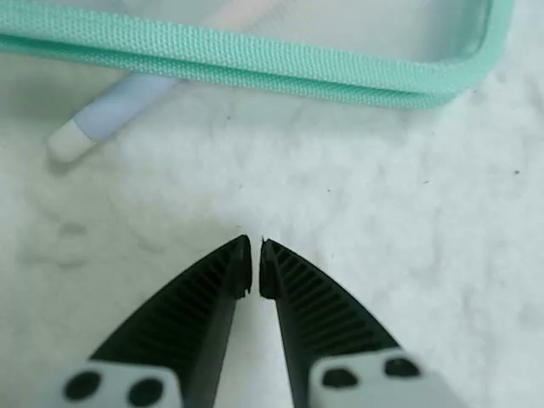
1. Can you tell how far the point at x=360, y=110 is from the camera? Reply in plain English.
The scene depth at the point at x=360, y=110 is 7.1 inches.
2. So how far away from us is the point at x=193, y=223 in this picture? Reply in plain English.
Along the camera's viewing axis, the point at x=193, y=223 is 6.7 inches out.
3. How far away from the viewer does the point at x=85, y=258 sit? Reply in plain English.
The estimated depth of the point at x=85, y=258 from the camera is 6.5 inches.
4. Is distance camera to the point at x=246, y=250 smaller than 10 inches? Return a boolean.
true
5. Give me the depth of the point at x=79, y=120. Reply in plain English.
Seen from the camera, the point at x=79, y=120 lies at a depth of 6.1 inches.
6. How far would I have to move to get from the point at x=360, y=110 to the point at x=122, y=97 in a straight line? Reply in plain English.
Straight-line distance, the point at x=360, y=110 to the point at x=122, y=97: 4.1 inches.
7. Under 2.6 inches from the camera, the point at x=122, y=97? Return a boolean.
false
